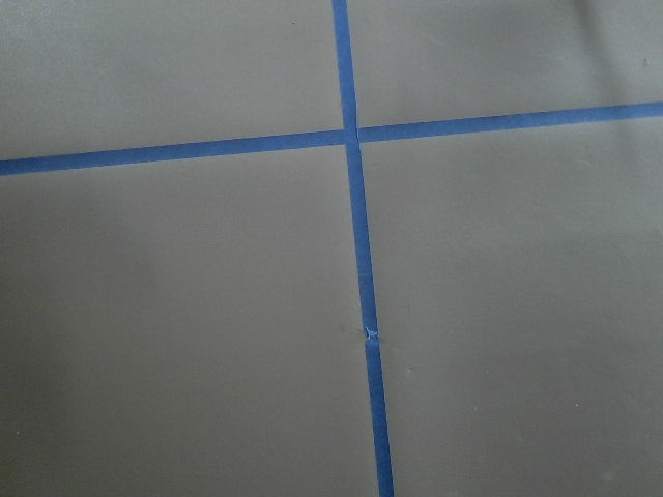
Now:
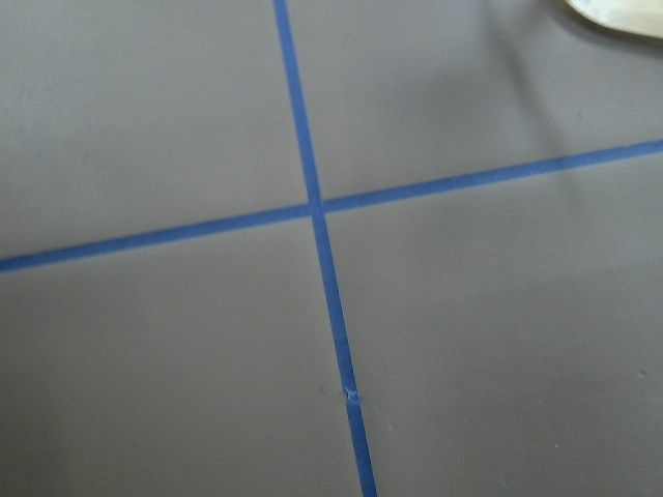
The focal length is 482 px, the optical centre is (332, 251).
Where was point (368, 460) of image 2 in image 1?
[382, 403]
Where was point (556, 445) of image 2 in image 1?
[577, 405]
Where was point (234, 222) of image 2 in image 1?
[262, 142]
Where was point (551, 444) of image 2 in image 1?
[572, 403]
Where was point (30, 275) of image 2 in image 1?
[39, 181]
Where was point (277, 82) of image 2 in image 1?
out of view
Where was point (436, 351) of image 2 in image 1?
[464, 299]
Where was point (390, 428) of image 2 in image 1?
[408, 372]
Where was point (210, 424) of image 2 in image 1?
[222, 352]
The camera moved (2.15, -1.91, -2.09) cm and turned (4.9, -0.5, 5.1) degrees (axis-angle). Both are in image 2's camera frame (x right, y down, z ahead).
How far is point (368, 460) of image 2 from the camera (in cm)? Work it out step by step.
Same point in image 1: (382, 403)
Lens distortion: small
Corrected for the turn = (382, 403) rotated by (-4.9, 0.5, -5.1) degrees = (403, 444)
Disparity in x = 403 - 368 = 35 px
Pixels from centre = 403 - 332 = 71 px
Depth = (focal length * move right - pixels from centre * move ahead) / disparity = (482 * 2.15 - 71 * (-2.09)) / 35 = (1036.3 - (-148.39)) / 35 = 1184.69 / 35 = 33.8 cm
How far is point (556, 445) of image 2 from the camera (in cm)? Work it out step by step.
Same point in image 1: (577, 405)
Lens distortion: small
Corrected for the turn = (577, 405) rotated by (-4.9, 0.5, -5.1) degrees = (605, 429)
Disparity in x = 605 - 556 = 49 px
Pixels from centre = 605 - 332 = 273 px
Depth = (focal length * move right - pixels from centre * move ahead) / disparity = (482 * 2.15 - 273 * (-2.09)) / 49 = (1036.3 - (-570.57)) / 49 = 1606.87 / 49 = 32.8 cm
